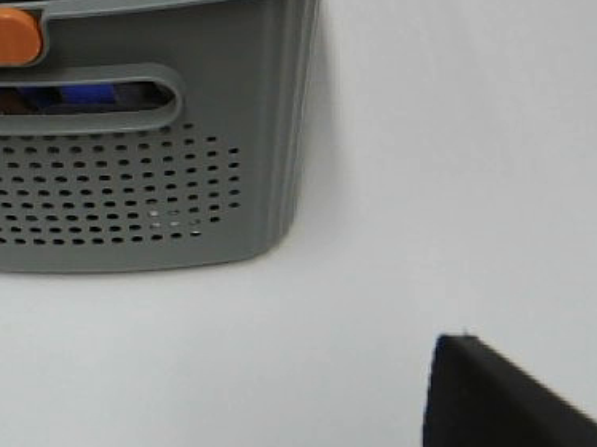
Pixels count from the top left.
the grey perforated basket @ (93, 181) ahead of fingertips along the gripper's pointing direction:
248 mm
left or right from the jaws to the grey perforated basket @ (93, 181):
left
